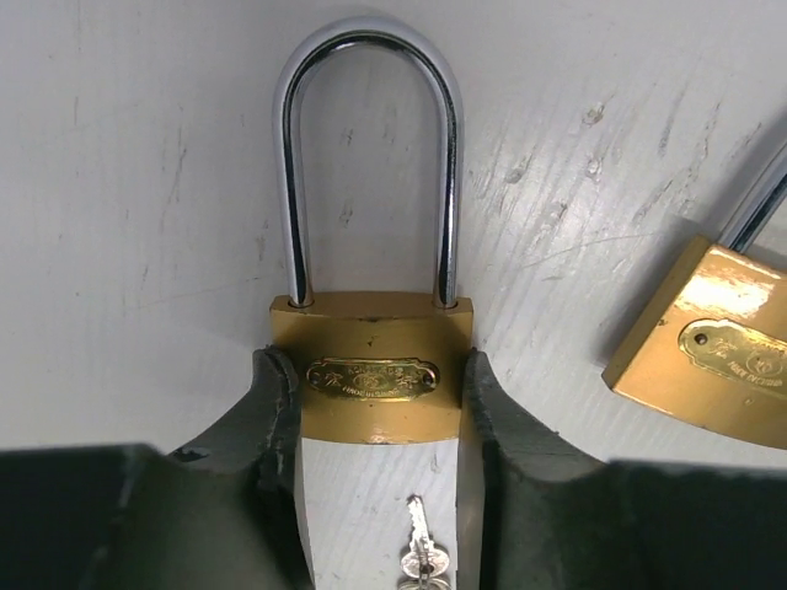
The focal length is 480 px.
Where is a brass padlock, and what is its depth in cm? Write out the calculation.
Position in the image: (378, 357)
Edge pixels: (283, 230), (456, 230)
Size in the image = 456 - 283 = 173 px
Actual size ≈ 4.6 cm
Distance = focal length * actual size / size in the image = 480 * 4.6 / 173 = 12.8 cm
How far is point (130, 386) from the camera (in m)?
0.158
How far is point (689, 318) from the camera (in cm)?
13.0
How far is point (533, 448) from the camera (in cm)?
8.9
